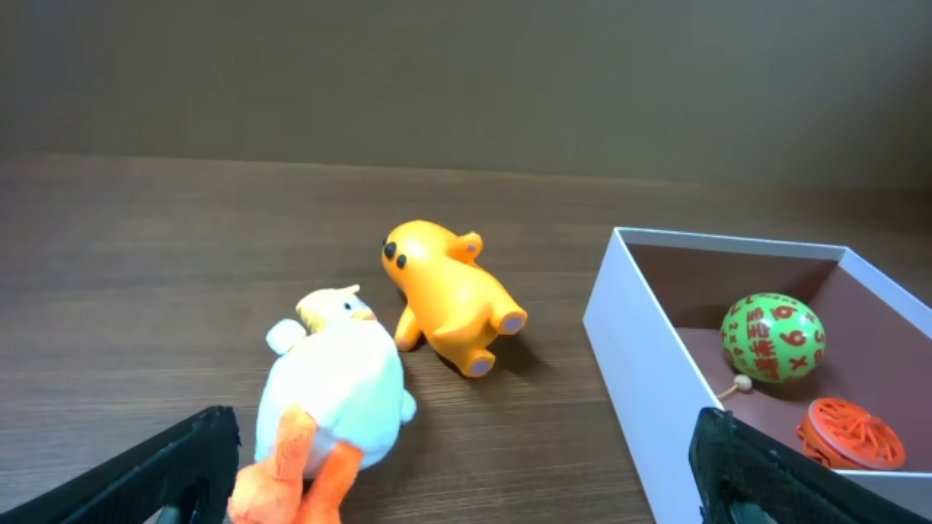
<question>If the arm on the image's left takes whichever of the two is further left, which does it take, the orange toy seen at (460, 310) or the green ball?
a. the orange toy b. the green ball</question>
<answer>a</answer>
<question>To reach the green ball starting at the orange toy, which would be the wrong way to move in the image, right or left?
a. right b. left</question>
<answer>b</answer>
